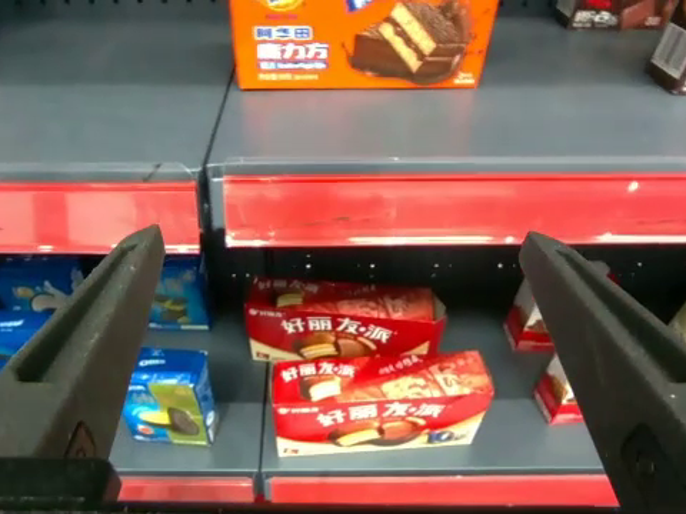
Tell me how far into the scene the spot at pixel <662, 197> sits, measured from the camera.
Roughly 0.246 metres from the viewpoint.
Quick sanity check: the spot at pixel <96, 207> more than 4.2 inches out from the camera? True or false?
True
